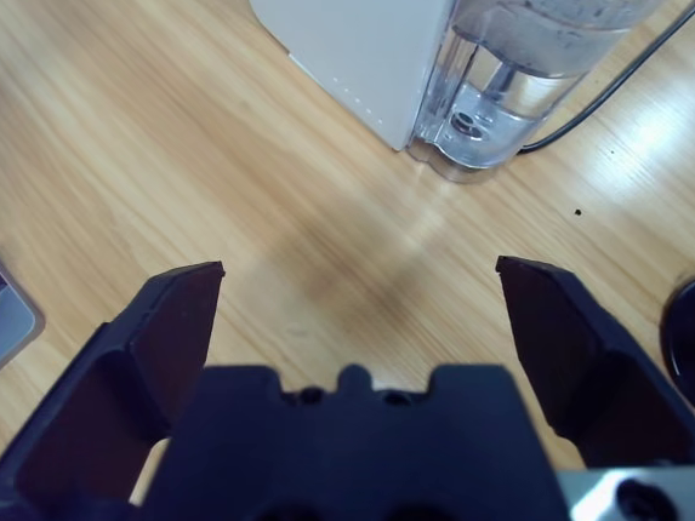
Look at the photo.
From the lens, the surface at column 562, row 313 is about 84 mm away.
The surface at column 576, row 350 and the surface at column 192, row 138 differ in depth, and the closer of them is the surface at column 576, row 350.
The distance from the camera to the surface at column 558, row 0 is 135 mm.
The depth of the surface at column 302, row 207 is 274 mm.
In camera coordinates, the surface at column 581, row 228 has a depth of 277 mm.
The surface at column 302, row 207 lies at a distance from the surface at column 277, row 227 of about 24 mm.
